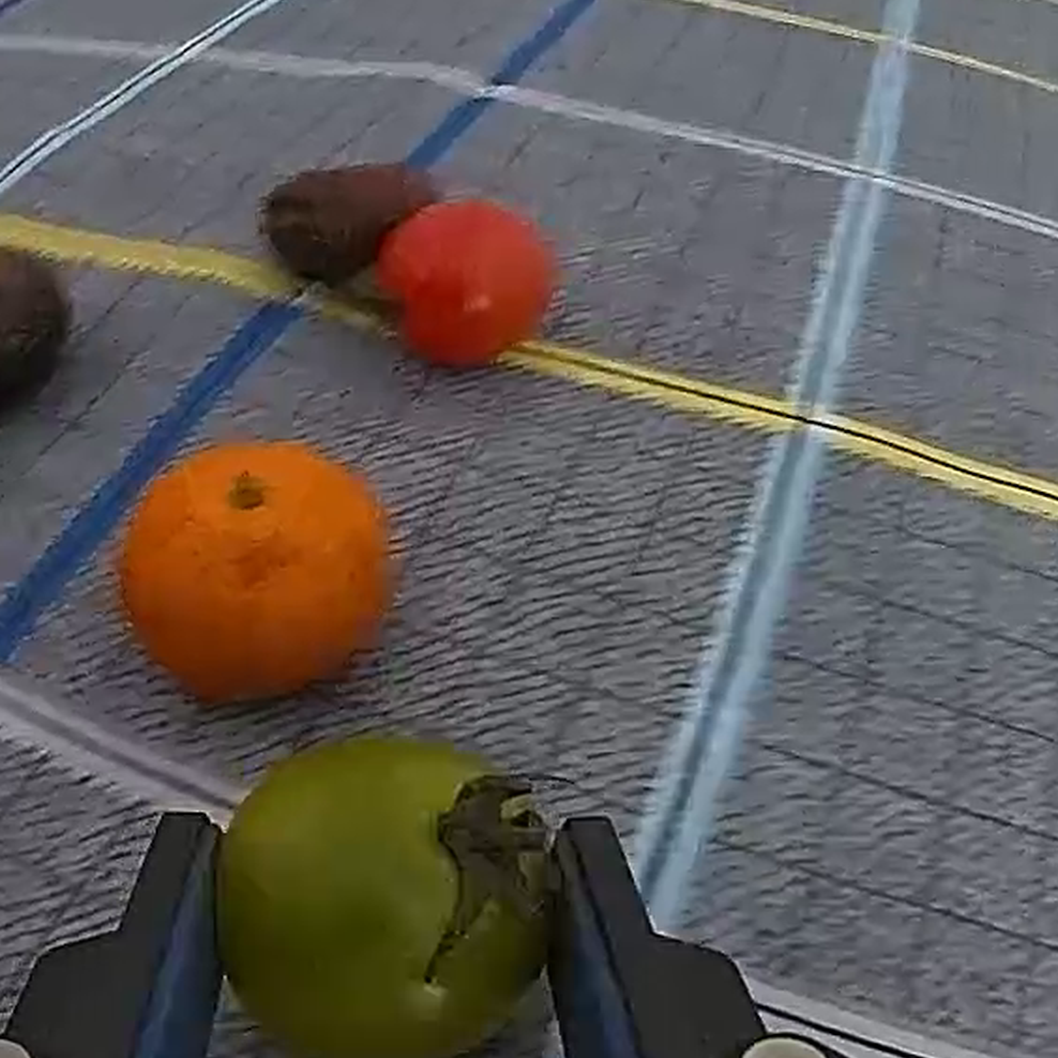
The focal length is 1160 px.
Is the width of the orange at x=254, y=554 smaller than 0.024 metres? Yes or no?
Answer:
No.
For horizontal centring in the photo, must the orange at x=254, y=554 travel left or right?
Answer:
right
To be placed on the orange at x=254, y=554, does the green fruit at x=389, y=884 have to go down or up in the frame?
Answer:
up
